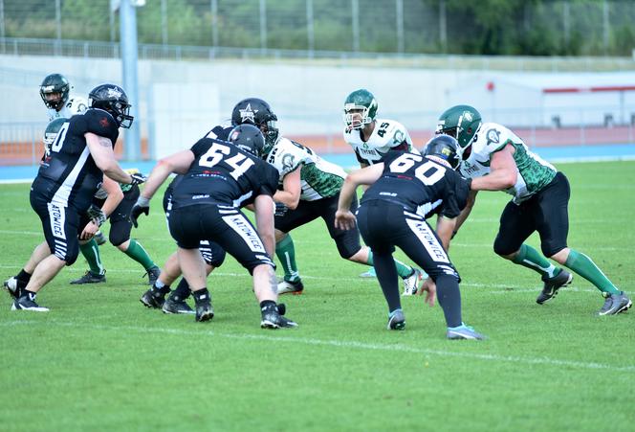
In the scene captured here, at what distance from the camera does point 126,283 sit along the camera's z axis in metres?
21.3

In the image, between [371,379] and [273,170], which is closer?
[371,379]

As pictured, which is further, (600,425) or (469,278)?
(469,278)

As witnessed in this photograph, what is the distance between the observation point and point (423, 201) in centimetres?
1489

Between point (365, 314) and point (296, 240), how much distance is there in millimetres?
11373

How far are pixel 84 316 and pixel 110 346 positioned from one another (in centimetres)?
262

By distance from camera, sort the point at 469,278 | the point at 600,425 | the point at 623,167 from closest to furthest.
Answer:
the point at 600,425
the point at 469,278
the point at 623,167

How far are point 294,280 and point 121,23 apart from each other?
3514cm

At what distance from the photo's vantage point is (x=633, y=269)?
2202cm

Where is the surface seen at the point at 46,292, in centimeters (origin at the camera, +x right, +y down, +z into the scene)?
(-256, 72, 1997)

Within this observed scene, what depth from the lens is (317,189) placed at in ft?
65.7

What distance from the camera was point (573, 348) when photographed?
1439cm

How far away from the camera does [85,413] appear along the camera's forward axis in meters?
11.2

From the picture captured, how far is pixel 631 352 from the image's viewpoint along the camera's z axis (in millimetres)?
14031

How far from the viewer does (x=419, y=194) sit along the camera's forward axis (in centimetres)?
1486

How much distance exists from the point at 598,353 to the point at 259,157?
3492 mm

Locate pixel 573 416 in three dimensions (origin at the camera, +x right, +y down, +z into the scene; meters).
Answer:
(1.33, 1.04, 10.98)

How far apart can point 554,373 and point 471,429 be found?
8.06 ft

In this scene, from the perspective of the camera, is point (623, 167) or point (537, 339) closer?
point (537, 339)

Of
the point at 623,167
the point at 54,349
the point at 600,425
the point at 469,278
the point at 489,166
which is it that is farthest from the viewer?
the point at 623,167

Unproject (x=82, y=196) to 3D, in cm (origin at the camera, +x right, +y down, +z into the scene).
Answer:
(-196, -16, 1766)

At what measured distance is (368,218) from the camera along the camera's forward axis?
14.9m

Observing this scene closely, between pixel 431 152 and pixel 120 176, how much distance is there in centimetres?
313
